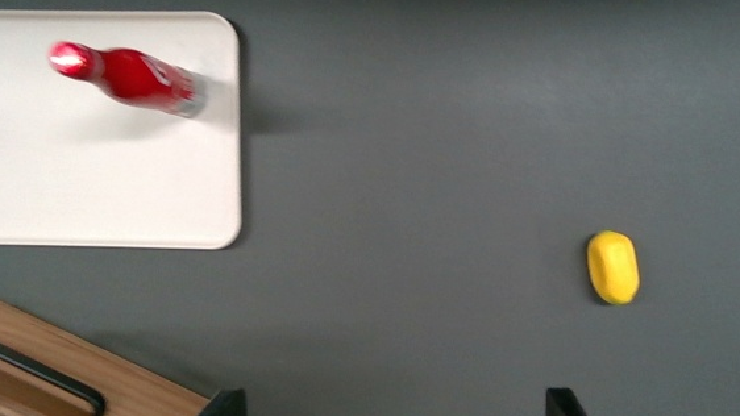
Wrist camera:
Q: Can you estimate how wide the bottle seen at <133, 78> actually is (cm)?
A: 4.9 centimeters
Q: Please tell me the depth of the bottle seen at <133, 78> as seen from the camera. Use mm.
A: 452 millimeters
